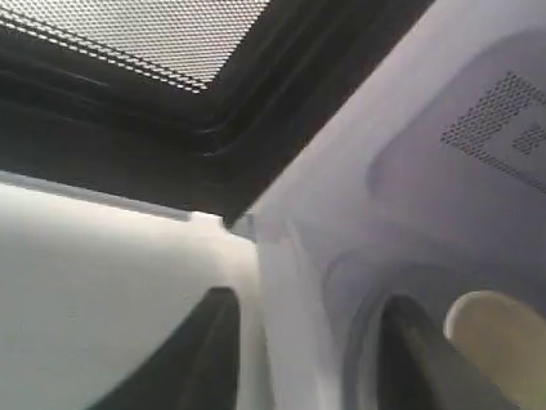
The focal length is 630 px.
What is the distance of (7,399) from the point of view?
0.254 meters

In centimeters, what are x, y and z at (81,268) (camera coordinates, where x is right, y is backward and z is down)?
(-9.2, -31.7, 3.0)

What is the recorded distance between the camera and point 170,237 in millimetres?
365

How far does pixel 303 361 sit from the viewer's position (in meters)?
0.253

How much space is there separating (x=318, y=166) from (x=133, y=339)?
118 mm

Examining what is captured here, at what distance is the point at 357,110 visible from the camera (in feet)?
0.916

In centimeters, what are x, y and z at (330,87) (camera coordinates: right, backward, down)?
(2.6, -28.9, -5.4)

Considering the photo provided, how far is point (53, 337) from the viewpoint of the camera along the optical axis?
28.3 cm

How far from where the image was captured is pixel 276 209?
317mm

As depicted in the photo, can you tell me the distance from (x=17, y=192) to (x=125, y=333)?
9.2 cm

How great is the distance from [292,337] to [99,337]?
0.299ft

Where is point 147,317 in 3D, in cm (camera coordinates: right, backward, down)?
(-6.1, -31.7, 5.4)

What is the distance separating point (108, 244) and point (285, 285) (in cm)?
10.7

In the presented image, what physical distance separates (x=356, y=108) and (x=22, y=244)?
168mm

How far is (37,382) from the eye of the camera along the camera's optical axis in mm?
265

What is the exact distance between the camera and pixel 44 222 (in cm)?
32.5

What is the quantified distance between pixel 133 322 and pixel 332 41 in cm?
16.2

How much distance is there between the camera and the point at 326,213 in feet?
1.022
